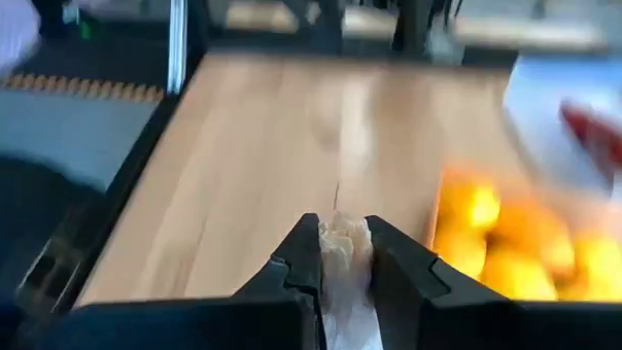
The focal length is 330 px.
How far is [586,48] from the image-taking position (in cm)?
62.2

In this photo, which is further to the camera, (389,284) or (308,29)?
(308,29)

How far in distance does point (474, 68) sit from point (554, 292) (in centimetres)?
43.4

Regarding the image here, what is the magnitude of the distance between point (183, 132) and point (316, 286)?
1.429 ft

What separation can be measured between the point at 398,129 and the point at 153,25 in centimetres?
50.4

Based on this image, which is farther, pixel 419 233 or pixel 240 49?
pixel 240 49

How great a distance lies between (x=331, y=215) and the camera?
370 millimetres

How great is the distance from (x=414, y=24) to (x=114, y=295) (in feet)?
1.77

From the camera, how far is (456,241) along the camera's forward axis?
29.2 cm

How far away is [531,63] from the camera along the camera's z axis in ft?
1.60

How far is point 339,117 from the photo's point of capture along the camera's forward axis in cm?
48.4

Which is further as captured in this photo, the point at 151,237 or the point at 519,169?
the point at 519,169

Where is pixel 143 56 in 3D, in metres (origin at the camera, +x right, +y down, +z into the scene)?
(-0.289, -0.206, 0.576)

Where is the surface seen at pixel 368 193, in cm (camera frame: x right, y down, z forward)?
(6.7, 2.1, 39.2)

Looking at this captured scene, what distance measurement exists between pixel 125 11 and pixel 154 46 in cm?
15.0

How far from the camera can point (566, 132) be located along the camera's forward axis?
0.45m

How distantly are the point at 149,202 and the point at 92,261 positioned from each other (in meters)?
0.08

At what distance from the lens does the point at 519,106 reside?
484 mm

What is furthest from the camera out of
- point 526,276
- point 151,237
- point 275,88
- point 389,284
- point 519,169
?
point 275,88

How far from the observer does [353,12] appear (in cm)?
69.6

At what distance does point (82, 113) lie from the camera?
18.72 inches

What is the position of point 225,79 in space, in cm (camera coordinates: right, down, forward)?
(-13.9, -15.5, 54.3)

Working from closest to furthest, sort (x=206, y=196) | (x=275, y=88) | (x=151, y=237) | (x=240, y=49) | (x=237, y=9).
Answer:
(x=151, y=237) < (x=206, y=196) < (x=275, y=88) < (x=240, y=49) < (x=237, y=9)
